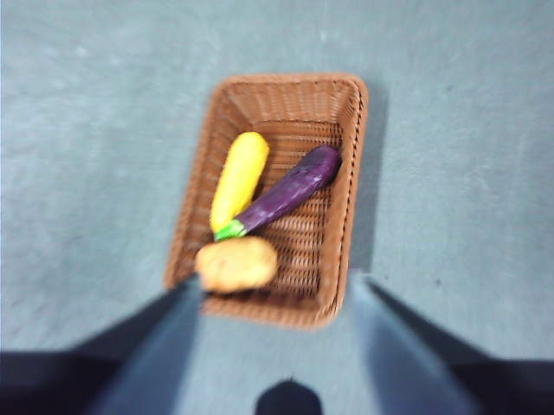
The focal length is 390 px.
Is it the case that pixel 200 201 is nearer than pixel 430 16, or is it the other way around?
pixel 200 201

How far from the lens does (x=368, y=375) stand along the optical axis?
0.181ft

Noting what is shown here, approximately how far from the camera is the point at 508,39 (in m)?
0.500

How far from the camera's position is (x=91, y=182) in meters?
0.564

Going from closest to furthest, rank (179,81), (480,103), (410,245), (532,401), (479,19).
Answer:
(532,401) < (410,245) < (480,103) < (479,19) < (179,81)

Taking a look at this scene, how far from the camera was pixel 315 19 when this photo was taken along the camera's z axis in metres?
0.576

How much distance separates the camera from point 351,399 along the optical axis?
6.2cm

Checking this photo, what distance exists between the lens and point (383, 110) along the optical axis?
50.5 cm

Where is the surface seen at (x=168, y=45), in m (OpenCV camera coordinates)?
(-0.184, -0.256, 0.623)

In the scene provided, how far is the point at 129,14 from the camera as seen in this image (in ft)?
2.188

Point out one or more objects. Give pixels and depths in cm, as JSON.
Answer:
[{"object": "basket", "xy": [351, 174], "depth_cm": 41.5}]

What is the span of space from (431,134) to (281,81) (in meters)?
0.194

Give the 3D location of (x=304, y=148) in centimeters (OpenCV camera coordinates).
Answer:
(2.6, -7.4, 49.6)

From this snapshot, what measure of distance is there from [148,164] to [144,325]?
1.669 ft

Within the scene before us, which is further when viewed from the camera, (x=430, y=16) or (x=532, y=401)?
(x=430, y=16)

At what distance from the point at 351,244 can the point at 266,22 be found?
0.368 meters

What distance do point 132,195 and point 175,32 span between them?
0.924 ft

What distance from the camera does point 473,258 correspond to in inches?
16.52
